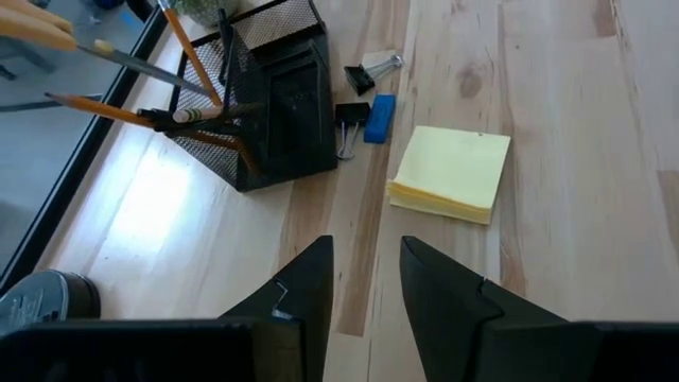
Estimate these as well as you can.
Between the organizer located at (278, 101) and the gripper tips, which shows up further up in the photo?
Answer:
The organizer located at (278, 101) is further up in the photo.
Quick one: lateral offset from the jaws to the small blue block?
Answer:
Probably 23 mm right.
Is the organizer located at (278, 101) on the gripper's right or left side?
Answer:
Pretty sure it's left.
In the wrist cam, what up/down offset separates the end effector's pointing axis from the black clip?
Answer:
Moving 14 mm up aligns it.
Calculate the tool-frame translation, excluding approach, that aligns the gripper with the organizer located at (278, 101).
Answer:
It's 76 mm left and 25 mm up.
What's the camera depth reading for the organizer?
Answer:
Roughly 349 mm from the viewpoint.
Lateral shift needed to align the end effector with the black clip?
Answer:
Approximately 1 mm left.
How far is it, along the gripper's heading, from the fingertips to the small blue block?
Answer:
That'd be 224 mm.
